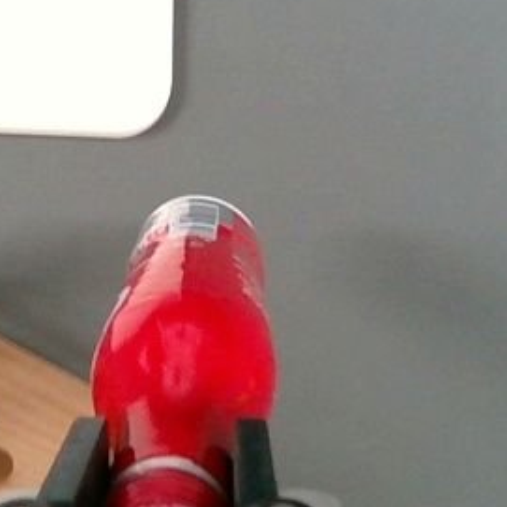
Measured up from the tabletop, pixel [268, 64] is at 0.0 centimetres.
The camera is 47.0 centimetres above the tabletop.
